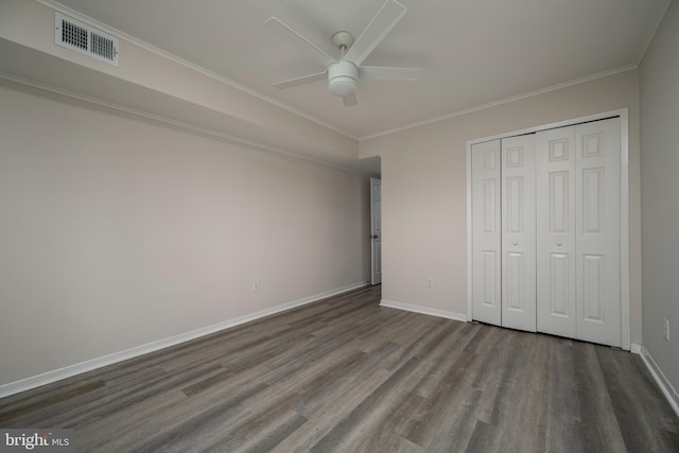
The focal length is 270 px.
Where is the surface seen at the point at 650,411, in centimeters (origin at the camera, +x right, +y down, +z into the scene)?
(190, 112, 165)

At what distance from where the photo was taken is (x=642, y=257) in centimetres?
233

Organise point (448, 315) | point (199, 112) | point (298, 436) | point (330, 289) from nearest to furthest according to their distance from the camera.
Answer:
point (298, 436) < point (199, 112) < point (448, 315) < point (330, 289)

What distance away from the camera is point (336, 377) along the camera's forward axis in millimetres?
2102

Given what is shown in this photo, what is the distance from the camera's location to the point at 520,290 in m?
2.99

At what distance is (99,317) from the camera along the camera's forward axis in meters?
2.30

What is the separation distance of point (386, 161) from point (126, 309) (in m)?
3.50

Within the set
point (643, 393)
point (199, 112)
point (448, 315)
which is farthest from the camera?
point (448, 315)

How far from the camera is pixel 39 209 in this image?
80.7 inches

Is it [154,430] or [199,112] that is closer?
[154,430]

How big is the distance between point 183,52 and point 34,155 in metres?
1.35

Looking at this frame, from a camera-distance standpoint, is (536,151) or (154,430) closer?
(154,430)

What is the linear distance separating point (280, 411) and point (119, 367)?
158 centimetres

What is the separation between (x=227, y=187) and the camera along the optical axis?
3234 millimetres

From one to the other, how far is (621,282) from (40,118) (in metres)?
5.02

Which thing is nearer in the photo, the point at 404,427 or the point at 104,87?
the point at 404,427

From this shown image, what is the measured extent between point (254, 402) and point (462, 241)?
9.06 ft

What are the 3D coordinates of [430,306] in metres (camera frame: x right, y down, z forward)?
(1.20, 1.06, 3.60)

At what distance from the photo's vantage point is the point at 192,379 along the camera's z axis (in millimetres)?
2105

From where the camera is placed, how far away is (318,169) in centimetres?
447

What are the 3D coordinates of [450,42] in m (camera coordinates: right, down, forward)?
(0.84, -1.40, 2.07)

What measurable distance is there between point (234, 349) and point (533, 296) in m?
3.12

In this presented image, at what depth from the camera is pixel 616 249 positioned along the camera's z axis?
2.49 meters
